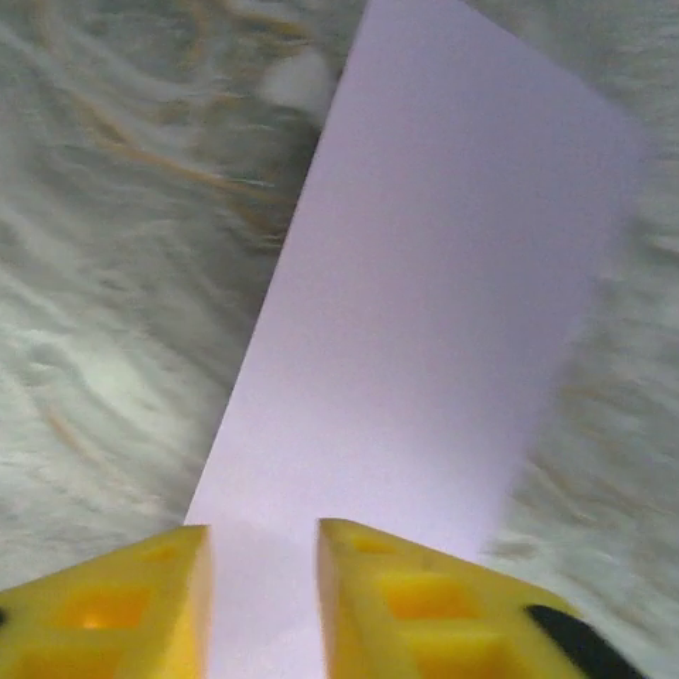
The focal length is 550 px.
For the fingers to point straight at the paper at (427, 354), how much horizontal and vertical travel is needed? [mm] Use signs: + is right and up. +47, +1
